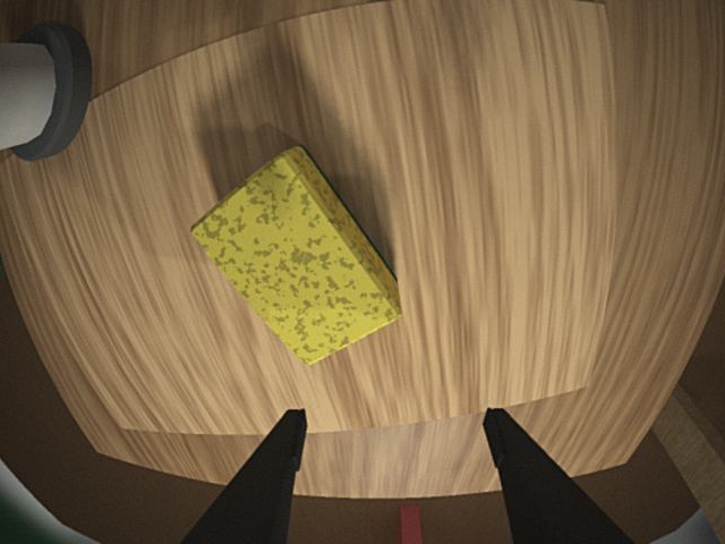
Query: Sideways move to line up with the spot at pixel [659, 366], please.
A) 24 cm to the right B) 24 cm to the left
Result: A)
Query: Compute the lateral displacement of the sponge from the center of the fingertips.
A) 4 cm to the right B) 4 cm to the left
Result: B)
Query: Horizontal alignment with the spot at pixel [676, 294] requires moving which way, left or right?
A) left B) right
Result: B)
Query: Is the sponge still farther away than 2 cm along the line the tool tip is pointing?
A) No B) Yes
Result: B)
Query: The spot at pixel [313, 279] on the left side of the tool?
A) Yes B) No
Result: A)
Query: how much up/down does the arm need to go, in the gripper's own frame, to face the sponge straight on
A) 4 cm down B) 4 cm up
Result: B)
